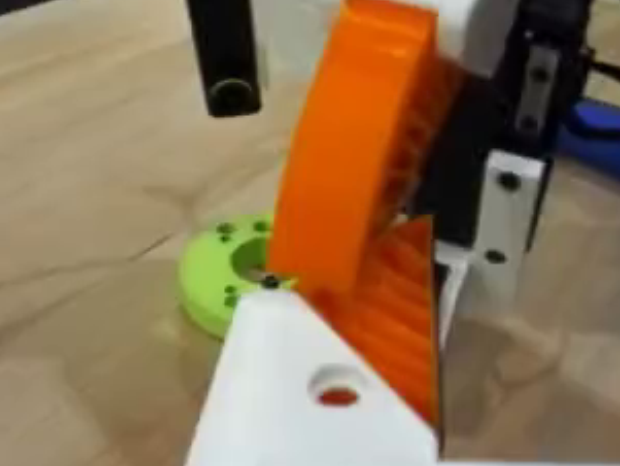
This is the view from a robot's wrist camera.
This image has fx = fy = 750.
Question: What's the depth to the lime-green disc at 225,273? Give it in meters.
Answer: Close to 0.389 m.

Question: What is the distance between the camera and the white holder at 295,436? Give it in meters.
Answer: Approximately 0.080 m.

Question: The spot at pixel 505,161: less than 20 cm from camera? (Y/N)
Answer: N

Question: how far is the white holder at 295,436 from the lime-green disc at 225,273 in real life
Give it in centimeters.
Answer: Roughly 31.1 cm in a straight line.

